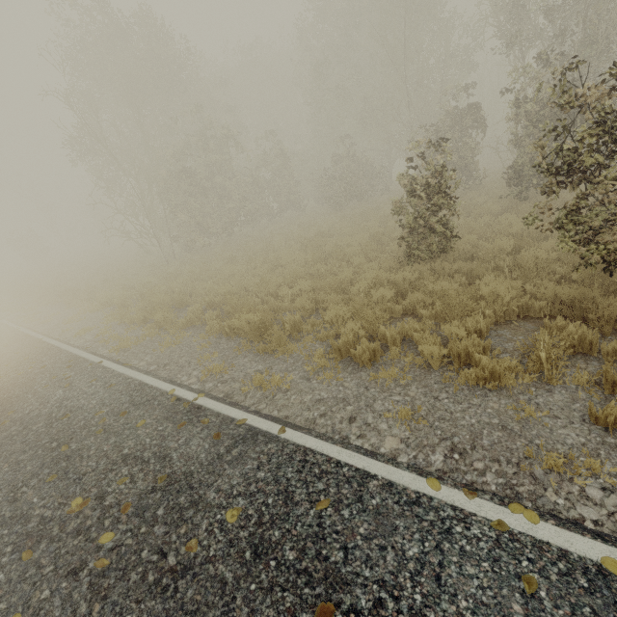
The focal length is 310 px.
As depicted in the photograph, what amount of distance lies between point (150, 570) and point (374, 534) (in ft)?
6.63

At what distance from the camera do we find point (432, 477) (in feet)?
10.1

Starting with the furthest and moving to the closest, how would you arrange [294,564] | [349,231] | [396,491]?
[349,231] → [396,491] → [294,564]

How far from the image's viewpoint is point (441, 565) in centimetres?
237

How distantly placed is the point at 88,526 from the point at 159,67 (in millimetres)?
22976

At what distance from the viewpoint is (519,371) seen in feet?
14.0

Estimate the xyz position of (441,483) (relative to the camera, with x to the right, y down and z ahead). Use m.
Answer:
(1.28, 1.70, 2.99)

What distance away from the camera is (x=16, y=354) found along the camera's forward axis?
9234 mm

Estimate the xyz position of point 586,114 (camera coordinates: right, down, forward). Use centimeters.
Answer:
(345, -241, 382)

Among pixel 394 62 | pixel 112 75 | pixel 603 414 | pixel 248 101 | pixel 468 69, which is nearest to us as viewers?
pixel 603 414

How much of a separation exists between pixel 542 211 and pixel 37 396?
10.1 m

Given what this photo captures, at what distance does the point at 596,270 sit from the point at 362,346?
4405 millimetres

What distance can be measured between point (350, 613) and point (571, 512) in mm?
2031

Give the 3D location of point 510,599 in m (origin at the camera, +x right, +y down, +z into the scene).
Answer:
(1.38, 1.99, 2.11)

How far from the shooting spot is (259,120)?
33312 millimetres

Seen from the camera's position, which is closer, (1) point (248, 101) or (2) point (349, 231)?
(2) point (349, 231)

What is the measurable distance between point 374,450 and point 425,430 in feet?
2.27

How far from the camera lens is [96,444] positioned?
179 inches

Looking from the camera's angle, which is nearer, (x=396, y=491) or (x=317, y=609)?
(x=317, y=609)

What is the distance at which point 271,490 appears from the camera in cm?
326

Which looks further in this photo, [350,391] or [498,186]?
[498,186]

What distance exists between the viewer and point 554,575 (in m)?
2.19

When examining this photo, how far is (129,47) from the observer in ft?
62.4
